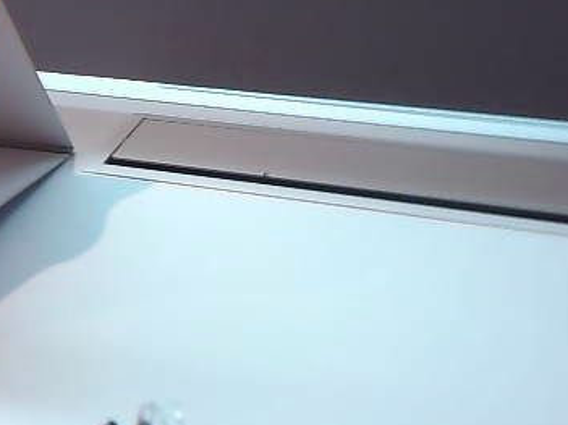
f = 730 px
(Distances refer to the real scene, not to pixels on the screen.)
Measure the spot at (258, 230) to the spot at (228, 387), straight line.
14.1 cm
Which object lies further away from the lens, the spot at (235, 13) or the spot at (127, 351)?
the spot at (235, 13)
Is the spot at (60, 31) farther from the camera than the spot at (228, 387), or is it the other way around?
the spot at (60, 31)
